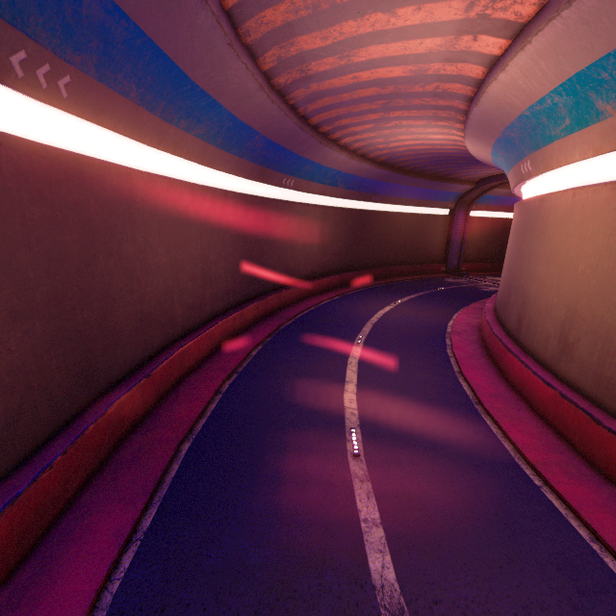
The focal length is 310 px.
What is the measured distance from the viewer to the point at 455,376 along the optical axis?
1350 centimetres

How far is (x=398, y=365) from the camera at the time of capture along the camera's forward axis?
47.3ft

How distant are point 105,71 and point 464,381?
1546 centimetres

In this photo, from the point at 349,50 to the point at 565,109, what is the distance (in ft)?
23.6

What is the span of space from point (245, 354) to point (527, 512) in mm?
11330

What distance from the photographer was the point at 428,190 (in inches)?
1410

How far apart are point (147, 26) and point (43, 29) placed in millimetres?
2249

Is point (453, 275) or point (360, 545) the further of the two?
point (453, 275)

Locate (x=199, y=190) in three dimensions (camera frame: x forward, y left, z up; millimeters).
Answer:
(13469, 4735, 5156)

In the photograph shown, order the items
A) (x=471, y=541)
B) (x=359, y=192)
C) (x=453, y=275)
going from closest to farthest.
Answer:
(x=471, y=541)
(x=359, y=192)
(x=453, y=275)

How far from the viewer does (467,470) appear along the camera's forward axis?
8336mm

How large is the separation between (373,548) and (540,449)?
6141 millimetres

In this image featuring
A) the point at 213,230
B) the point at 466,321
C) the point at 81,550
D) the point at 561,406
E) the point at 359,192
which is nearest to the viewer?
the point at 81,550

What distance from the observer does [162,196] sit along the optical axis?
11.1 m

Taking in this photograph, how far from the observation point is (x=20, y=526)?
5.62 meters

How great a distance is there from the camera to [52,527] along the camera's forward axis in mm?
6305

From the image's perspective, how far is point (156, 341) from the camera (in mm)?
11352

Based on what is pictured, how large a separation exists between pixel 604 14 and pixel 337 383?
481 inches

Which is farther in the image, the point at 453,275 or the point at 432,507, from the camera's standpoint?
the point at 453,275

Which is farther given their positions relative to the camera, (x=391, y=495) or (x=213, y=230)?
(x=213, y=230)

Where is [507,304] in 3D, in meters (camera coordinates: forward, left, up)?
(15.54, -10.08, 0.17)

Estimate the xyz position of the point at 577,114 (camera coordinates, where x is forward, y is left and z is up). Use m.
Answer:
(9.30, -8.13, 5.86)

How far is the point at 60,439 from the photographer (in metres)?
6.98
